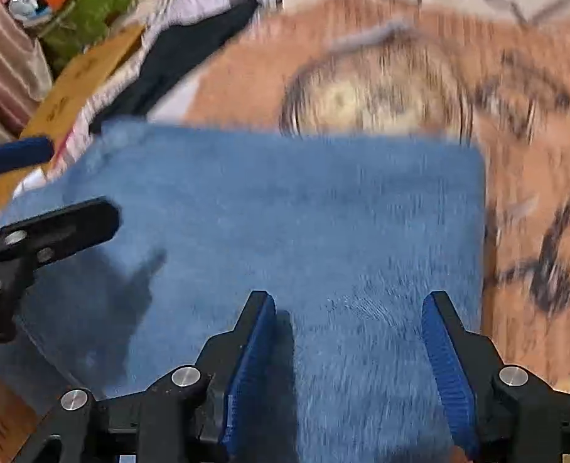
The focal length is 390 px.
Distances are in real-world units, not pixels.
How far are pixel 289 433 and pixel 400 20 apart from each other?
0.297 meters

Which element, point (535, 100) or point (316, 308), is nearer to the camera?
point (316, 308)

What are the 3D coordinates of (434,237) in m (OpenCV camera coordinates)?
(0.058, 0.003, 0.144)

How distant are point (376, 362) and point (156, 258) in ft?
0.376

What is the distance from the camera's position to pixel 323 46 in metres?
0.289

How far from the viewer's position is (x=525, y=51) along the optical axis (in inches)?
9.82

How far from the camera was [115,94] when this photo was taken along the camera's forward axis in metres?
0.548

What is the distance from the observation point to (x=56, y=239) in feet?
0.423

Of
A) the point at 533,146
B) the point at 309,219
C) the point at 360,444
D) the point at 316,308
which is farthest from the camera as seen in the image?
the point at 533,146

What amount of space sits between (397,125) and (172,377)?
0.197 m

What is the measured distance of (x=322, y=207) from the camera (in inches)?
6.68

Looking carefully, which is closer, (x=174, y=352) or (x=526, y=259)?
(x=174, y=352)

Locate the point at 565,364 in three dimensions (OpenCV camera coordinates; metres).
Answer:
(0.124, 0.064, 0.135)

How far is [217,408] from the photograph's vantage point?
2.92 inches

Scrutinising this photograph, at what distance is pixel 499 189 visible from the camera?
19.7 cm

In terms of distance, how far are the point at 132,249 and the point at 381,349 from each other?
0.132 meters

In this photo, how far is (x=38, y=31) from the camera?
1361mm

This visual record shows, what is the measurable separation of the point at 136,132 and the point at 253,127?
90mm

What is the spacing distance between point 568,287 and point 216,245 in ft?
0.570

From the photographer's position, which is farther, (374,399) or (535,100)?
(535,100)

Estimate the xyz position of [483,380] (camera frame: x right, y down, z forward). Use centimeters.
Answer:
(4.2, 3.4, 7.3)

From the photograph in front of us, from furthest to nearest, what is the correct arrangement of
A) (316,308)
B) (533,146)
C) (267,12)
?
(267,12), (533,146), (316,308)

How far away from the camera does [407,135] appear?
0.715 feet
